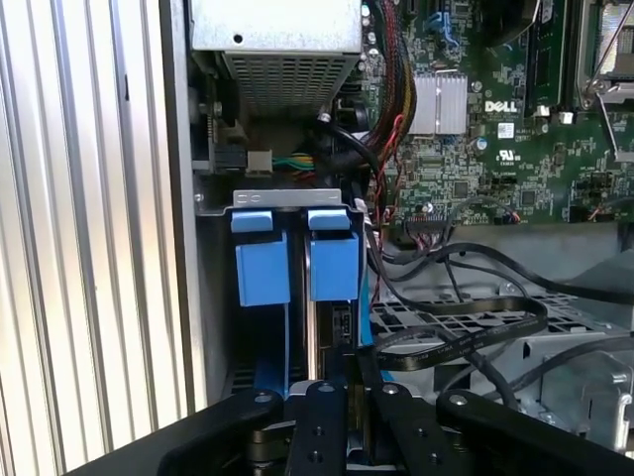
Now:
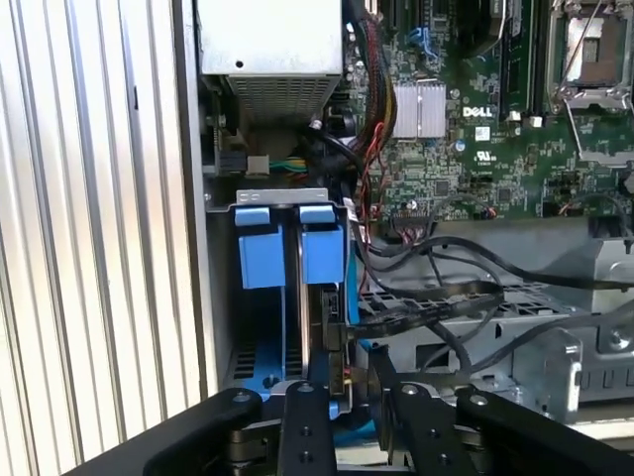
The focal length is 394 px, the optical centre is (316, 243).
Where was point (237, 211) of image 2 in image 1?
[234, 215]
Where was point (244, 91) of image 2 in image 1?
[244, 75]
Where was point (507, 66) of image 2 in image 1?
[535, 57]
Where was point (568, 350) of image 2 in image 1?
[615, 379]
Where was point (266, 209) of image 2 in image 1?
[269, 213]
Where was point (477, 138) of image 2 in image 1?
[500, 135]
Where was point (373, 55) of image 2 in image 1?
[392, 38]
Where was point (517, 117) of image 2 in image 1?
[545, 112]
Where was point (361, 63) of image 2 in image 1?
[374, 51]
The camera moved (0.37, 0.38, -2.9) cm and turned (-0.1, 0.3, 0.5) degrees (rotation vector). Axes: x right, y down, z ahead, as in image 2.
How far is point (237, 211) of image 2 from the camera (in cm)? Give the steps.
Same point in image 1: (234, 215)
Lens distortion: small
Without the rotation = (234, 215) rotated by (0.1, -0.3, -0.5) degrees = (232, 215)
Parallax in x = 232 - 237 = -5 px, too small to triangulate
Depth ≈ 18.5 cm
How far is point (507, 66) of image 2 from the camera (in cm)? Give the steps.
Same point in image 1: (535, 57)
Lens distortion: small
Without the rotation = (535, 57) rotated by (0.1, -0.3, -0.5) degrees = (531, 55)
Parallax in x = 531 - 507 = 24 px
Pixels from centre = 531 - 316 = 215 px
Depth = (focal length * move right - pixels from centre * move ahead) / parallax = (394 * 0.37 - 215 * (-2.9)) / 24 = (145.78 - (-623.5)) / 24 = 769.28 / 24 = 32.1 cm
